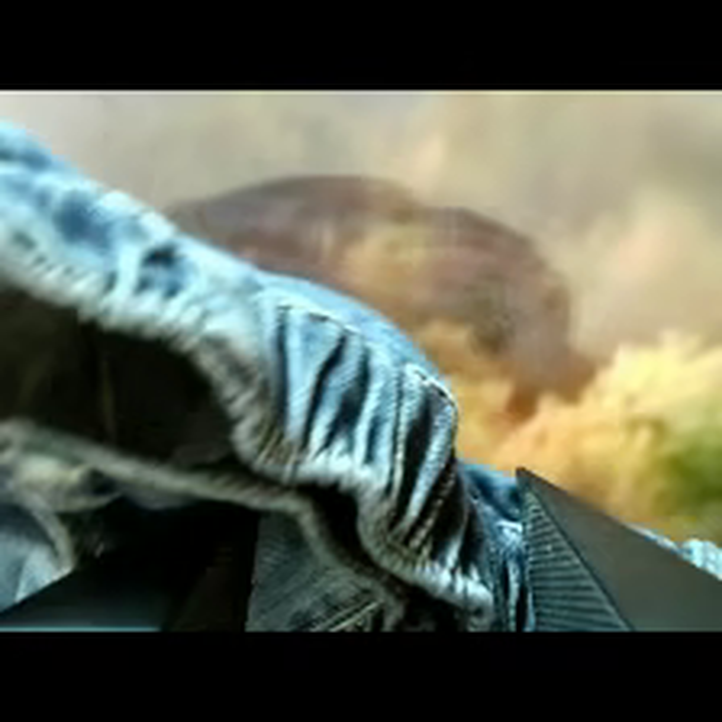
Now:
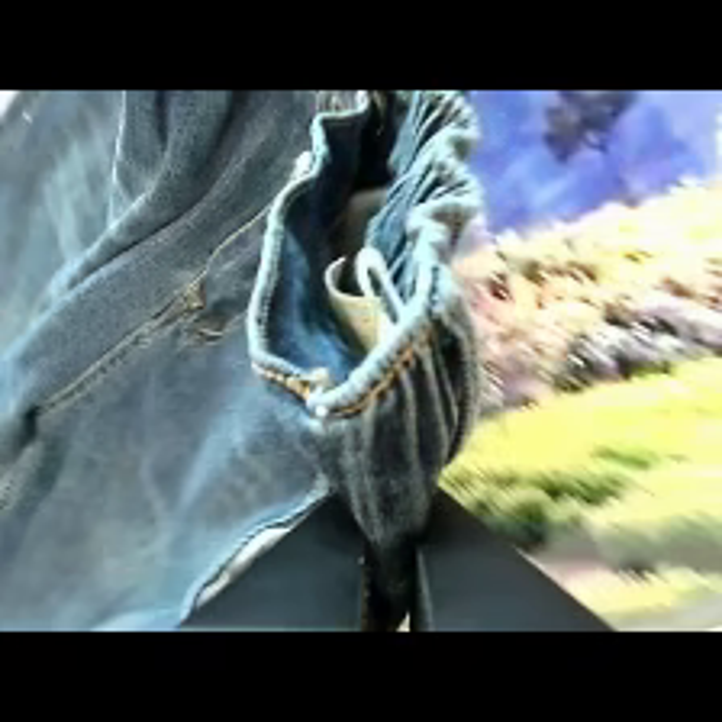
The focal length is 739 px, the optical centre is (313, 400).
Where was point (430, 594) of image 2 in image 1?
on the gripper
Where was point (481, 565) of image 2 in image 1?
on the gripper
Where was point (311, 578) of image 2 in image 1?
on the gripper
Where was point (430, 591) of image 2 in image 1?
on the gripper
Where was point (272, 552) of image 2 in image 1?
on the gripper
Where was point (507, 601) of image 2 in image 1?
on the gripper
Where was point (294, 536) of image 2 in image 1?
on the gripper
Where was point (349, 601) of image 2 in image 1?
on the gripper
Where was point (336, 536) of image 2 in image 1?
on the gripper
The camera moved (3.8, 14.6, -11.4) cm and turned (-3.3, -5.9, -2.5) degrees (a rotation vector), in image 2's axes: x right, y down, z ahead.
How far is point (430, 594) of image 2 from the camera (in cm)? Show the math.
Match in image 1: it moves with the camera, so can't triangulate
Depth ≈ 10.8 cm
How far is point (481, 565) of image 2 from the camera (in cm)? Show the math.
Match in image 1: it moves with the camera, so can't triangulate
Depth ≈ 11.4 cm
